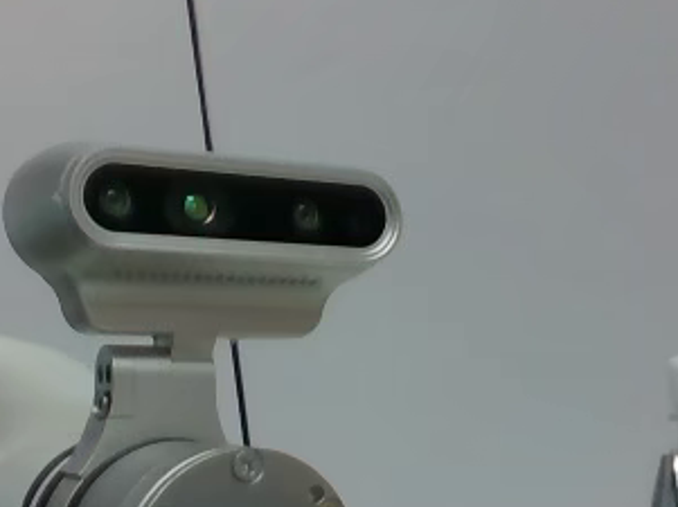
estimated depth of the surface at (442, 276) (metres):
0.808
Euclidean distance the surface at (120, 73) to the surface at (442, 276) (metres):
0.217
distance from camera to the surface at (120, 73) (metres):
0.774
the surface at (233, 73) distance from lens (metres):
0.784
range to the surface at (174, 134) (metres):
0.780
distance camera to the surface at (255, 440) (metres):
0.796
